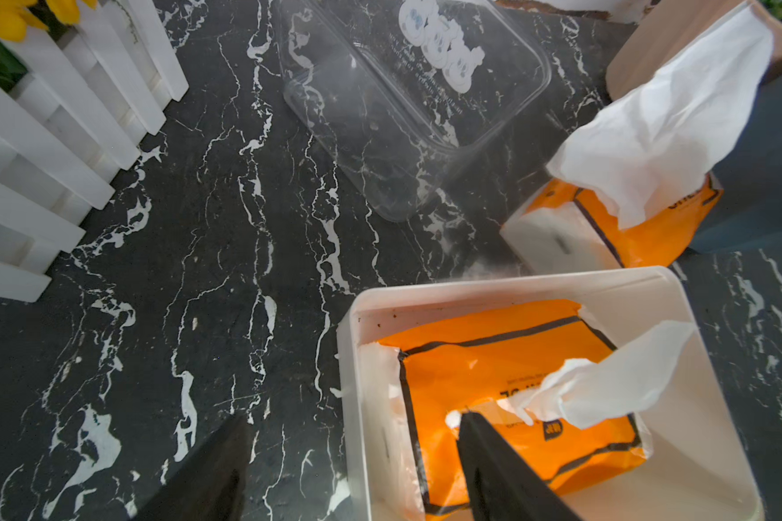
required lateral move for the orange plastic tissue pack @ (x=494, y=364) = right
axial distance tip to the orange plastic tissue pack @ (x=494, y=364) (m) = 0.062
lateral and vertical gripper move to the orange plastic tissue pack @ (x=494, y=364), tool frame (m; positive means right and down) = 0.076, 0.036
